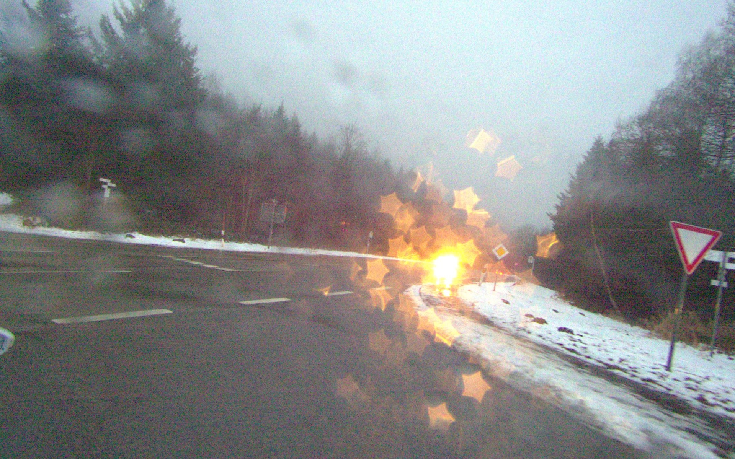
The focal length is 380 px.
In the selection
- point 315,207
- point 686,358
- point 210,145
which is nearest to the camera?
point 686,358

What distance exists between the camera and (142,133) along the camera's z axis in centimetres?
3077

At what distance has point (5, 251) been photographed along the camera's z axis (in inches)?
373

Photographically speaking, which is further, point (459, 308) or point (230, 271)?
point (230, 271)

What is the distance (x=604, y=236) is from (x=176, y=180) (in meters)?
33.3

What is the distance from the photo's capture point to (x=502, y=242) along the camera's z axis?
58.7 feet

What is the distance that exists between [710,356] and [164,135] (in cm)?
3692

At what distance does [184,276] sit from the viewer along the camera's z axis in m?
9.65

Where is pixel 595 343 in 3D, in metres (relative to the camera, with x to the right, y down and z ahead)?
(4.72, 2.08, 7.86)

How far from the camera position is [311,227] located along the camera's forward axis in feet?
161

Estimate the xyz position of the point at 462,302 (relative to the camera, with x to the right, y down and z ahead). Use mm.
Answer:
(2918, 1896, 11821)

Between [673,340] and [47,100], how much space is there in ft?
127

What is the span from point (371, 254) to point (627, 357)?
47473mm

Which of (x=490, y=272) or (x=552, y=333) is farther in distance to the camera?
(x=490, y=272)

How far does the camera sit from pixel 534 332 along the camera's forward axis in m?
7.89

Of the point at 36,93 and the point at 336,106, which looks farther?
the point at 36,93

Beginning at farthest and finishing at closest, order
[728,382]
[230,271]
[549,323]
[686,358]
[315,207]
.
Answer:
1. [315,207]
2. [230,271]
3. [549,323]
4. [686,358]
5. [728,382]

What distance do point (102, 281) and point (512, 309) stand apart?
39.0ft

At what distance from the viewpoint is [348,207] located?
56389mm

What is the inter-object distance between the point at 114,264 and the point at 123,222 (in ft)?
46.9

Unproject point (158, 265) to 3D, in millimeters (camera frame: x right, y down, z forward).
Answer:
(-6055, 715, 10872)

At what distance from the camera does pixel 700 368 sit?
7591 mm

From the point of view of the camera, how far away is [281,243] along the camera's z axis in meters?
36.7
